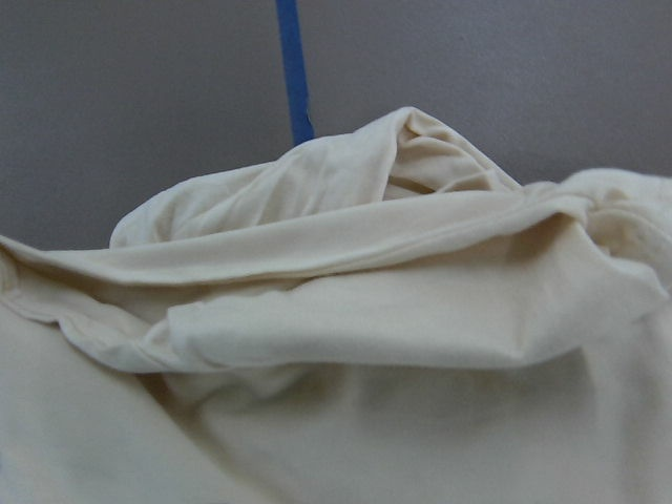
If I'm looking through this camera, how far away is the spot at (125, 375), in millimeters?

That's 193 mm.

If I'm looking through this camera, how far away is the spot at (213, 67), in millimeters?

That's 233 mm.

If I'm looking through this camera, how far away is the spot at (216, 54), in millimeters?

That's 234 mm.

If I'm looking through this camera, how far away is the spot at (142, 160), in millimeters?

That's 227 mm.

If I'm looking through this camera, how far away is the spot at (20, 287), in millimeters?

That's 201 mm.

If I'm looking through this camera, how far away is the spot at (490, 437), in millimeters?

That's 182 mm.

